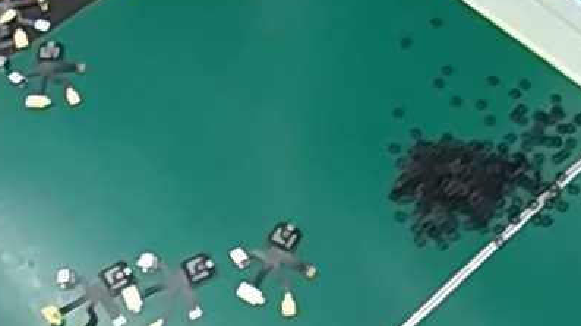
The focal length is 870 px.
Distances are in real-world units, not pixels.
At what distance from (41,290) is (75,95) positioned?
93 mm

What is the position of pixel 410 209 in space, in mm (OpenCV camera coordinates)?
(48, 19, 351)

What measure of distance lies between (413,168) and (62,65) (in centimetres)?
16.5

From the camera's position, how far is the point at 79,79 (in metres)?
0.390

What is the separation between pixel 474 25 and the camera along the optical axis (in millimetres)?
405

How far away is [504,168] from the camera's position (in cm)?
35.6

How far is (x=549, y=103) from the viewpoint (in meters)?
0.378

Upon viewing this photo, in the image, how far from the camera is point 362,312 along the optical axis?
0.328 metres

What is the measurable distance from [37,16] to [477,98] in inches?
8.18

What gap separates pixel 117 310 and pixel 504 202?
15.8 centimetres

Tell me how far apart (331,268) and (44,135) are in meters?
0.138

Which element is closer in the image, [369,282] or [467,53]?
[369,282]

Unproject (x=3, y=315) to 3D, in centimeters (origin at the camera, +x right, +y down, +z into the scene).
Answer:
(-10.9, 5.8, 33.2)

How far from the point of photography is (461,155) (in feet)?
1.166

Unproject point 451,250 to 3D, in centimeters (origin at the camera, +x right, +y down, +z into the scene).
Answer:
(6.3, 3.4, 34.3)

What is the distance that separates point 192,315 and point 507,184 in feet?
0.446

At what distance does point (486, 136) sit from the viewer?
0.370 metres

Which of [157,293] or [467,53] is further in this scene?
[467,53]

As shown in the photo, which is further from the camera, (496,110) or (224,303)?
(496,110)

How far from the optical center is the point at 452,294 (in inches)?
13.08

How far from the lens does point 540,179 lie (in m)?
0.358
